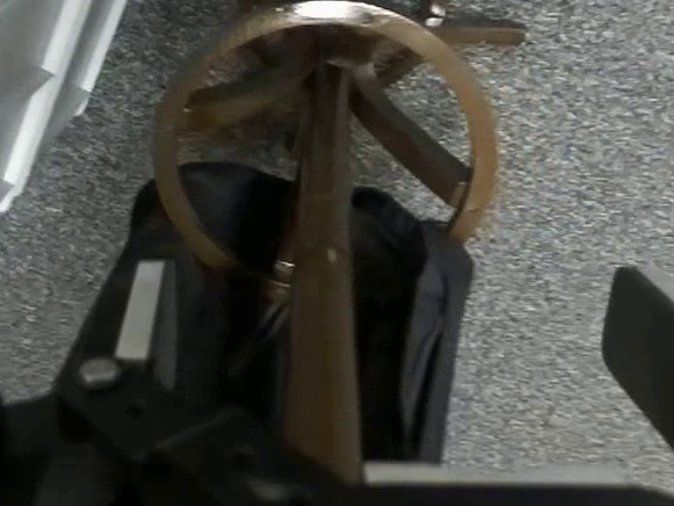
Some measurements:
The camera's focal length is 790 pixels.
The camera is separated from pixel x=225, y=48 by 59 centimetres.
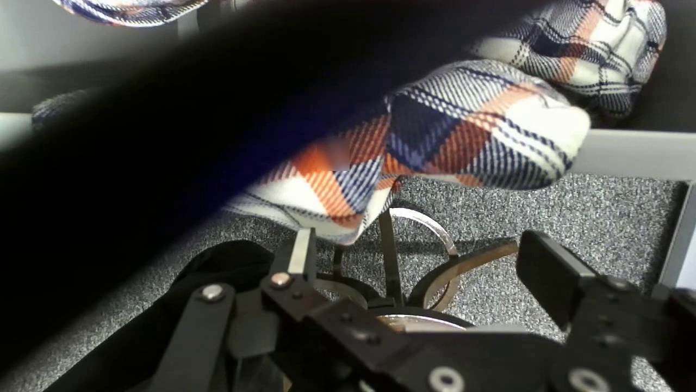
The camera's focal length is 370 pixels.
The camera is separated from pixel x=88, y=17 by 31 centimetres.
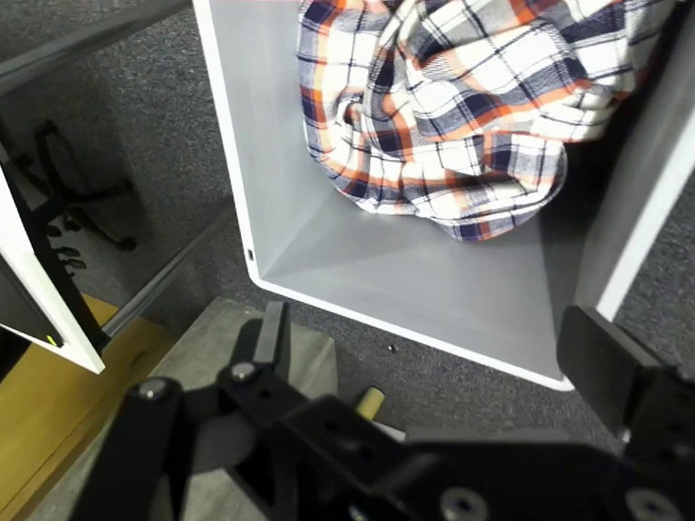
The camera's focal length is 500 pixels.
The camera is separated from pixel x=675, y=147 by 33 centimetres.
